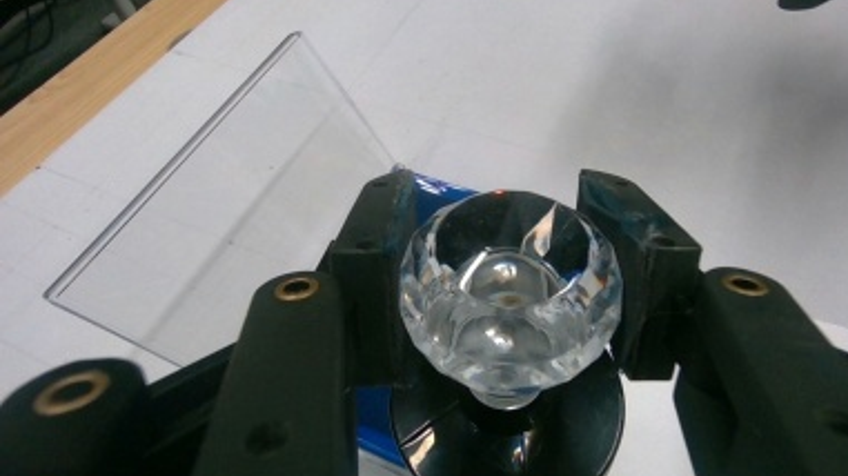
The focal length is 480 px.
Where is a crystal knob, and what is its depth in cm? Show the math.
Location: (508, 270)
Edge pixels: (434, 216), (583, 365)
Size in pixels = sqrt((583 - 434)^2 + (365 - 216)^2) = 211 px
Actual size ≈ 4.0 cm
Distance = focal length * actual size / size in pixels = 480 * 4.0 / 211 = 9.1 cm
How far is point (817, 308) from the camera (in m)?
0.223
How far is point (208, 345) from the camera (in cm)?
23.2
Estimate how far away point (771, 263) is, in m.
0.237
